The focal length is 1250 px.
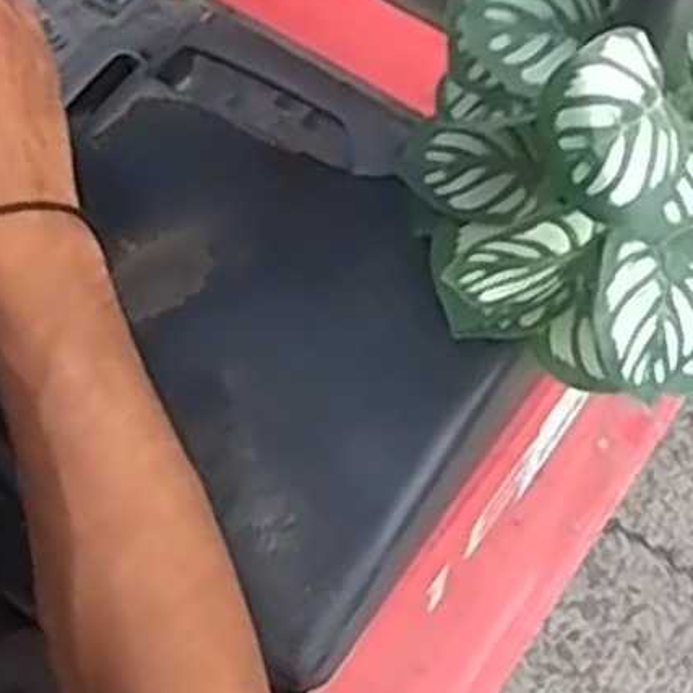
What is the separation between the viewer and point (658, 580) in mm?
1974

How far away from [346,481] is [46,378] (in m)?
0.15

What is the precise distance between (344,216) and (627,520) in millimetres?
1544

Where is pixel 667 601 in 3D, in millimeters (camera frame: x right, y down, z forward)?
(512, 406, 1957)

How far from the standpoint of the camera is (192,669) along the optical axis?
0.44 metres

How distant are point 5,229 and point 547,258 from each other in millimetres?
214

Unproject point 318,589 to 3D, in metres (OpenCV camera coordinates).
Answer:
(-0.012, 0.109, 0.556)

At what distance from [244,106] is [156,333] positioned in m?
0.15

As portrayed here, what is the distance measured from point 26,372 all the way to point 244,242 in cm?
16.6

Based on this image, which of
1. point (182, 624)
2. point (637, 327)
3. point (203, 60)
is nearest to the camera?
point (182, 624)

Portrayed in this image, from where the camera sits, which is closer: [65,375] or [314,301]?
[65,375]

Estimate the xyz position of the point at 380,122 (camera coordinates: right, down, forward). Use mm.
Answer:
(18, -116, 652)

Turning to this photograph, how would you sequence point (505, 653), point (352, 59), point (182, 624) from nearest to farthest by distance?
point (182, 624)
point (352, 59)
point (505, 653)

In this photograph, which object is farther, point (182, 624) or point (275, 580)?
point (275, 580)

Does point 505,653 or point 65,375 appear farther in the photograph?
point 505,653

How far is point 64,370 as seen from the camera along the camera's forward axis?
1.564ft

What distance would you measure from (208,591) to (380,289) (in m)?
0.19

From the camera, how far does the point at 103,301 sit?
1.665 feet

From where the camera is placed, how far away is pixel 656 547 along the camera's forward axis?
201.2 centimetres

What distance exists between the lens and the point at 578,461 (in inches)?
68.14

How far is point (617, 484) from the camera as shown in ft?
5.72

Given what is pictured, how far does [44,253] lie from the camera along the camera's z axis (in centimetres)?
49.3

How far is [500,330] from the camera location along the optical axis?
567 mm
